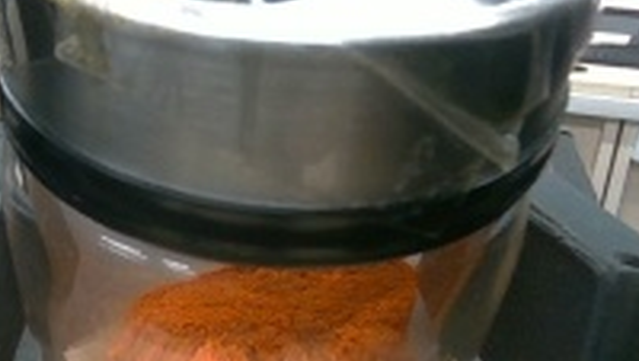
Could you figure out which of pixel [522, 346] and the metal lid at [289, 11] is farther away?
Pixel [522, 346].
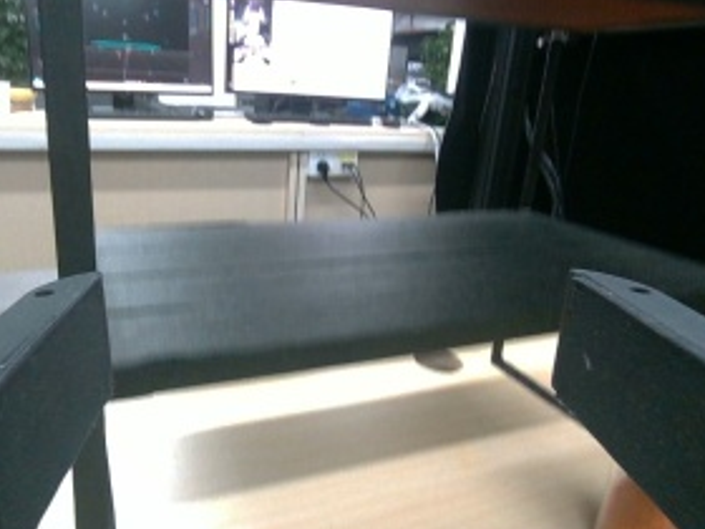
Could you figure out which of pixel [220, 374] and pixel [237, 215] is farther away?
Pixel [237, 215].
